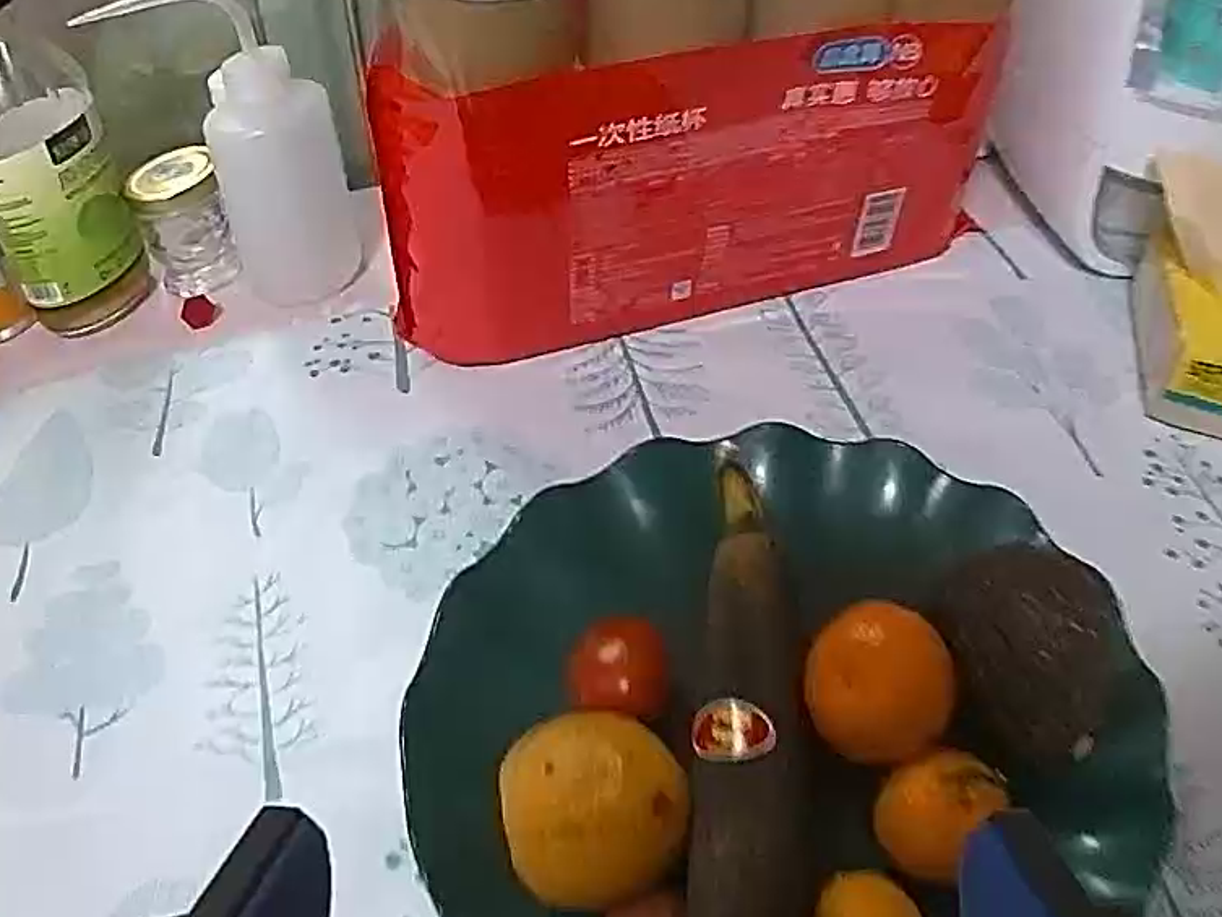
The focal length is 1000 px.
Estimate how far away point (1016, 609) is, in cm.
27.9
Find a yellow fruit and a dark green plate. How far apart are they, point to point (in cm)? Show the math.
Yellow fruit: at (589, 786), depth: about 25.7 cm
Dark green plate: at (869, 523), depth: about 35.7 cm
Gap in the image plane: about 12.2 cm
Depth gap = 35.7 - 25.7 = 10.0 cm
Total distance = sqrt(gap in the image plane^2 + depth gap^2) = sqrt(12.2^2 + 10.0^2) = 15.8 cm
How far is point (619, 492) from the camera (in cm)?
35.9
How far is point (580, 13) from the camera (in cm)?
31.7
